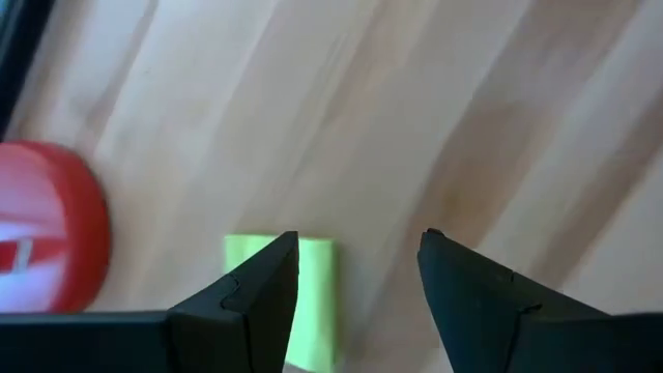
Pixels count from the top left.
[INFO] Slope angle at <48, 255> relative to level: 3°
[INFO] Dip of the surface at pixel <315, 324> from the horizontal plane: 6°
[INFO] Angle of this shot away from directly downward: 16°
